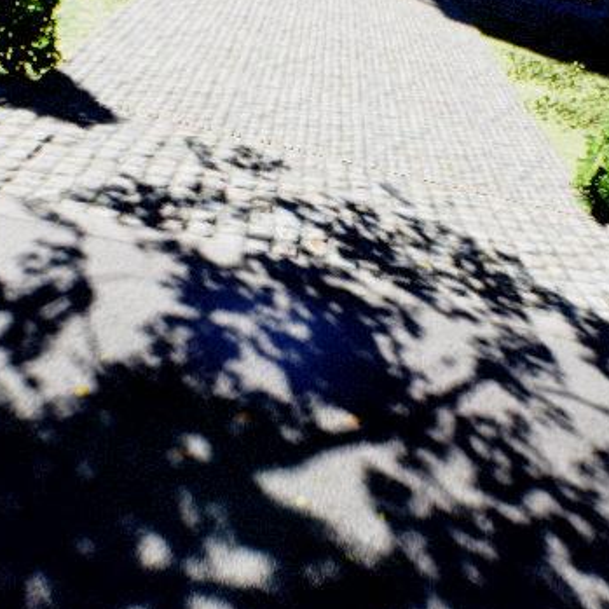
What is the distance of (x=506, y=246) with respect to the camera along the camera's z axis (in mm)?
8035

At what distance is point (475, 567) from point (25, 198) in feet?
18.8

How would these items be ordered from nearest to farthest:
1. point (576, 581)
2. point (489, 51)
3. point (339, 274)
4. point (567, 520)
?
point (576, 581), point (567, 520), point (339, 274), point (489, 51)

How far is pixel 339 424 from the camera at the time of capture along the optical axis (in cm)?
498

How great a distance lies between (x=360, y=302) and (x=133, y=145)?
13.3ft

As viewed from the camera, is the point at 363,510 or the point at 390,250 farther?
the point at 390,250

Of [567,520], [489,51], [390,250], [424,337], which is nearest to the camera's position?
[567,520]

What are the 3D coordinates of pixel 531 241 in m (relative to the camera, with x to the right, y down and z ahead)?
(3.44, -0.99, 8.37)

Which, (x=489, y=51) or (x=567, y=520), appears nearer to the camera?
(x=567, y=520)

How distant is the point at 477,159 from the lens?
1042 cm

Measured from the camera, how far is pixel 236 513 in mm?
4186

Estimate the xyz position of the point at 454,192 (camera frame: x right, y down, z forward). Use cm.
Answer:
(254, -192, 923)

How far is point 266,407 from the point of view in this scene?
4925mm

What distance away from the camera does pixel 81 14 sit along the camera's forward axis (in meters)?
11.5

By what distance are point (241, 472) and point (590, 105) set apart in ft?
45.5

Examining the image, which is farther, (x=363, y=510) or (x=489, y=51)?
(x=489, y=51)

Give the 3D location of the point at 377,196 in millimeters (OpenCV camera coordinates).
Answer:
(1125, -1683, 8368)

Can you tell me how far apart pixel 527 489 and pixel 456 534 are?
2.89ft

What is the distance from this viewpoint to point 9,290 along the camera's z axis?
17.1 feet

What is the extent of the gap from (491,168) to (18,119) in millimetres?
8047

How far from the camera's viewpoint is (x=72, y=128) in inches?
304

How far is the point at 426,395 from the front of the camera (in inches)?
216

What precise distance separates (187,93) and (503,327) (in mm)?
6730
